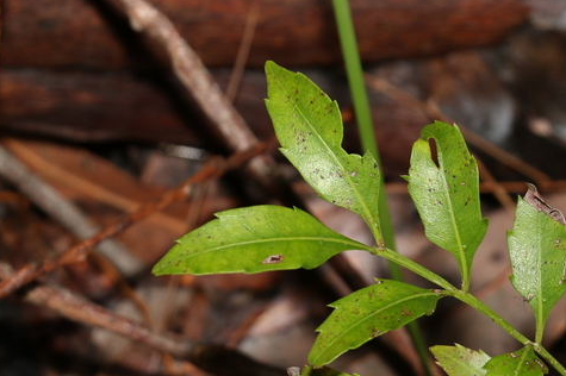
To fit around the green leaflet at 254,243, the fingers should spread one centimetre.
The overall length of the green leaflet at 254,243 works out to four centimetres.
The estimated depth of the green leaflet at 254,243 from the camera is eighteen centimetres.
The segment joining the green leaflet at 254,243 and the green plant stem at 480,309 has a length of four centimetres.
